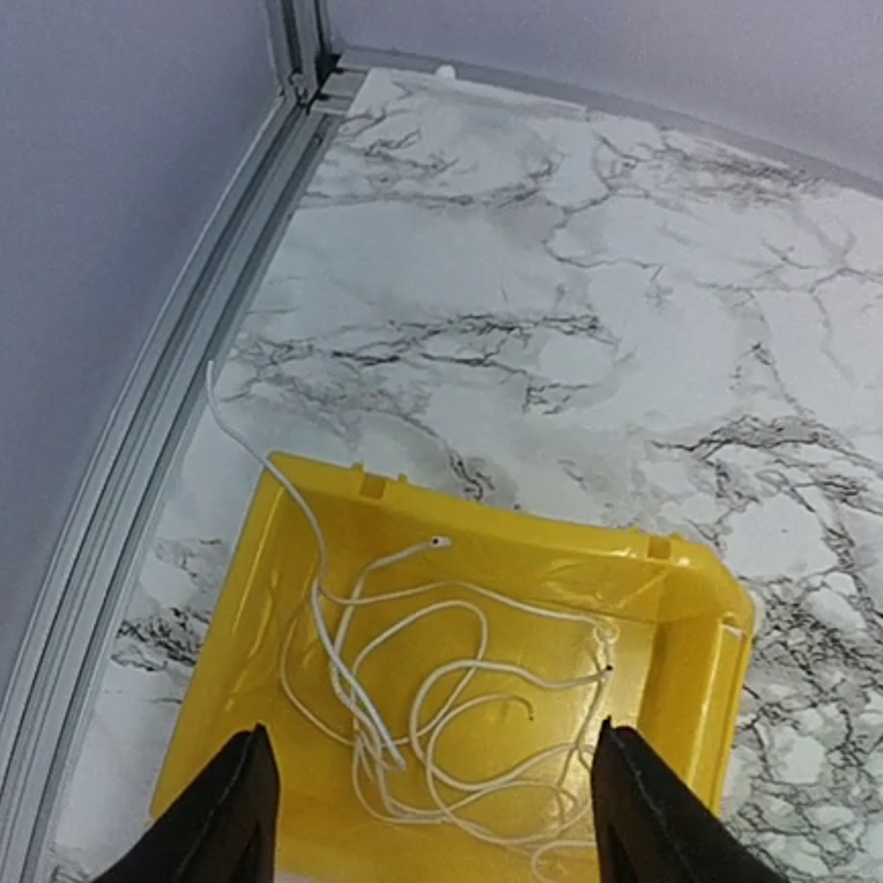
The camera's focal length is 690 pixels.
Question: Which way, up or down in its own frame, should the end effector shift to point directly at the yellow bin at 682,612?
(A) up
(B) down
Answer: (B) down

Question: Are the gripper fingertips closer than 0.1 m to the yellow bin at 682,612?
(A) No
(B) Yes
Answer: (A) No

